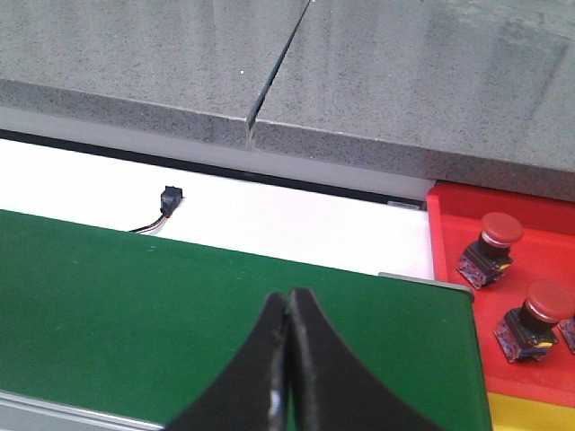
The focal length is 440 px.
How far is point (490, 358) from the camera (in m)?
0.394
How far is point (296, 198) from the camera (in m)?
0.541
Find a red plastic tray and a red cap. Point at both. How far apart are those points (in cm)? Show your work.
Red plastic tray: at (544, 255), depth ≈ 49.6 cm
Red cap: at (550, 301), depth ≈ 35.3 cm
Offset in the image plane ≈ 8.1 cm
Depth offset = 49.6 - 35.3 = 14.3 cm
Total distance = √(offset in the image plane² + depth offset²) = √(8.1² + 14.3²) = 16.4 cm
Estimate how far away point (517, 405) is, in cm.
34.3
